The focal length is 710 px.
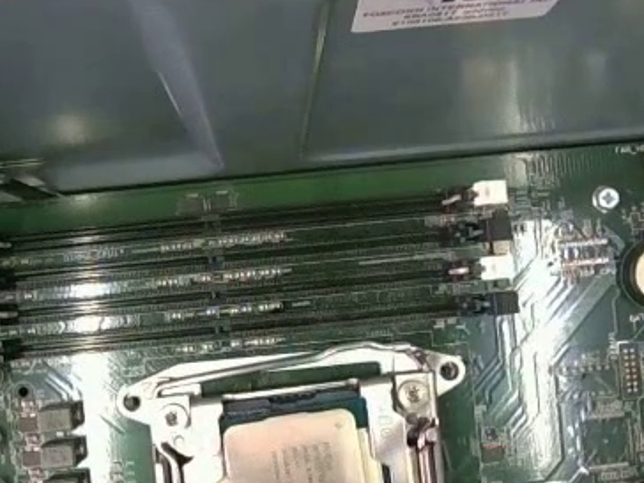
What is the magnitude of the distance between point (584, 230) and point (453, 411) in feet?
0.219

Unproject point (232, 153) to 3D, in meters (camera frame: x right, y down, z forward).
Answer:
(-0.023, -0.022, 0.181)

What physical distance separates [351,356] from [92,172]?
0.300ft

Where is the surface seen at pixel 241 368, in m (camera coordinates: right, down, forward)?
(-0.024, 0.037, 0.203)

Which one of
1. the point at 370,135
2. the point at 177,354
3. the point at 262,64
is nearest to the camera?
the point at 262,64

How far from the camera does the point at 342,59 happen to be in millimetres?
122

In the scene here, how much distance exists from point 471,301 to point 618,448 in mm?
64

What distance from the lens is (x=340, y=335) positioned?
0.207 m

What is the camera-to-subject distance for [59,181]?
203mm

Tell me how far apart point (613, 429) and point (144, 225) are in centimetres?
15.2

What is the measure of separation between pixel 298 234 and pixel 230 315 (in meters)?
0.031

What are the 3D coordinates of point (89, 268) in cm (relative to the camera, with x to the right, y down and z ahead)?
(-6.8, 0.8, 20.2)

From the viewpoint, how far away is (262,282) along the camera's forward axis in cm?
20.6

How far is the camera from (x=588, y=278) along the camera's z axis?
0.214 metres

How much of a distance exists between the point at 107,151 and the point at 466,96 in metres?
0.089

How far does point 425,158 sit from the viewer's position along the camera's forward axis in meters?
0.211

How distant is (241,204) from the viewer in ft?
0.680

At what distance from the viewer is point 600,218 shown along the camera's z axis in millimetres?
216

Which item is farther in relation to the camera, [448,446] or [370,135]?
[448,446]

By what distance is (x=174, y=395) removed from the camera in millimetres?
199

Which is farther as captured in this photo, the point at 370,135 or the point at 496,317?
the point at 496,317

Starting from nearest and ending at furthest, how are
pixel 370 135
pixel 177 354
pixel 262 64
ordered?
pixel 262 64 < pixel 370 135 < pixel 177 354

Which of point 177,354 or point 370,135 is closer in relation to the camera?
point 370,135
